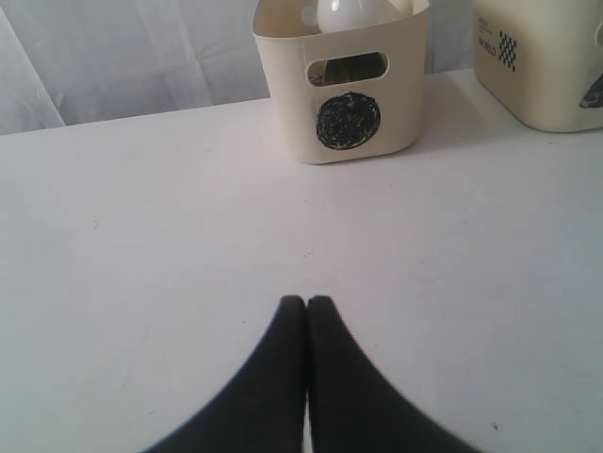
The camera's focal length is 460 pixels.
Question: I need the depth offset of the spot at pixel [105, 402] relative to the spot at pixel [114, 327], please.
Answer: About -5.5 cm.

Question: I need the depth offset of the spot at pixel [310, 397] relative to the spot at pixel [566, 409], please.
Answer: About -16.0 cm.

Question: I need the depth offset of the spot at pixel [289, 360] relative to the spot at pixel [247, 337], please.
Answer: About -24.5 cm.

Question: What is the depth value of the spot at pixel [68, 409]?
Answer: The spot at pixel [68, 409] sits about 30.1 cm away.

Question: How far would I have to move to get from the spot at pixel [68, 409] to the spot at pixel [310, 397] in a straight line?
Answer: About 27.1 cm.

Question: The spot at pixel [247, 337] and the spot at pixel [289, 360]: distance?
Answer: The distance is about 25.6 cm.

